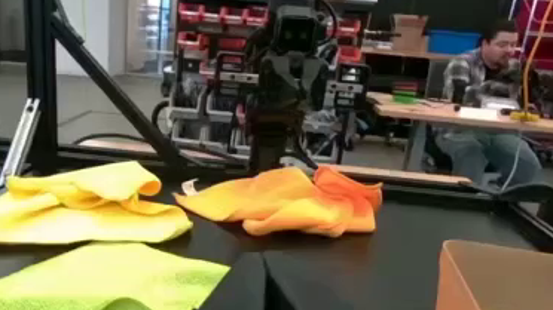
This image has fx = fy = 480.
1. please estimate depth for point <412, 212>
722 mm
2. Please verify whether the lens is less than 1000 mm from point <268, 226>. Yes or no?
yes
3. What's the camera's distance to point <52, 162>?
736 mm
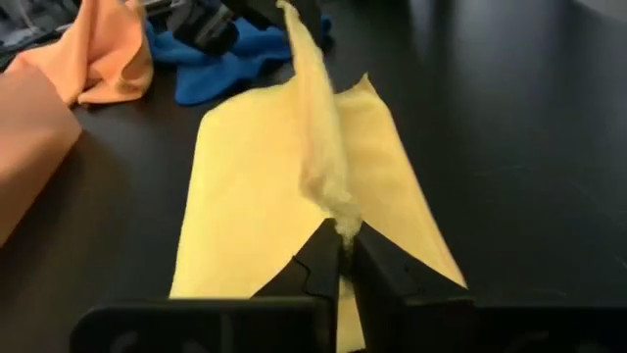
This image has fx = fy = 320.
4. please estimate depth for point <130, 32>
383 mm
5. Please verify whether the lens is less than 150 mm from point <278, 188>. Yes or no?
no
6. What's the camera's distance to point <35, 125>?
288 mm
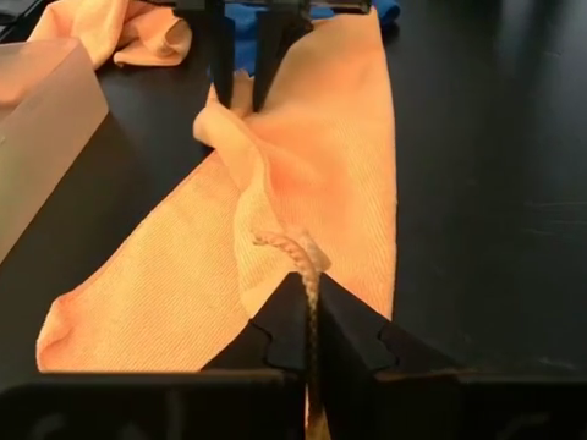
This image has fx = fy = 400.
7. please estimate depth for point <361, 27>
345 mm
8. Please verify whether the lens is less than 300 mm from point <536, 247>. Yes or no?
yes
9. What's the camera's distance to point <245, 49>?
392 mm
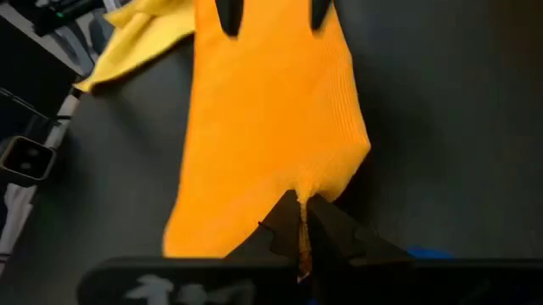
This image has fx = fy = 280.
10. please estimate depth for point <166, 196>
239 mm
11. Please verify whether the lens is less than 80 mm from point <317, 68>. Yes or no?
no
12. What's the camera's distance to point <134, 202>?
251 mm
